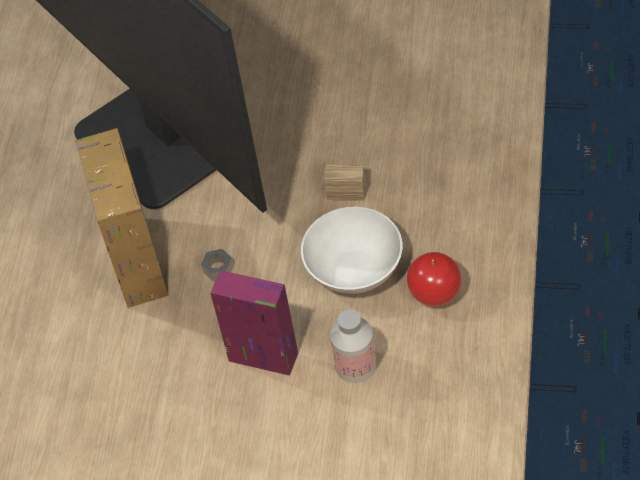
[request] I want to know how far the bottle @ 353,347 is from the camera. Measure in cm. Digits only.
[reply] 205
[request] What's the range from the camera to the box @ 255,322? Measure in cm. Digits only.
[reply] 204
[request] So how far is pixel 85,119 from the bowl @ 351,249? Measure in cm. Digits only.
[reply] 49
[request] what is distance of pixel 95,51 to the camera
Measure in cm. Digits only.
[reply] 235
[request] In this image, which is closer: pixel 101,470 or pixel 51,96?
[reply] pixel 101,470
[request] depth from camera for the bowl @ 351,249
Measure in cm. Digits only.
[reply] 224
